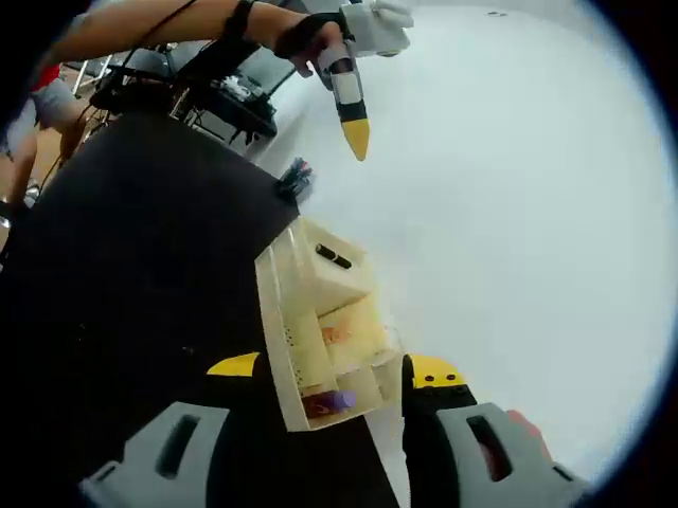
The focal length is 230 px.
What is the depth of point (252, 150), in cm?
145.9
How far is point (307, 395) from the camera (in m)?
0.310
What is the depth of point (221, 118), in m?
1.036
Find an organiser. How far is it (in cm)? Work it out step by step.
Position in the image: (331, 344)
Edges: (264, 334), (379, 306)
Apparent size = sqrt((379 - 264)^2 + (334 - 306)^2) = 118 px
Actual size ≈ 20.7 cm
Distance from the camera = focal length * actual size / apparent size = 230 * 20.7 / 118 = 40.3 cm
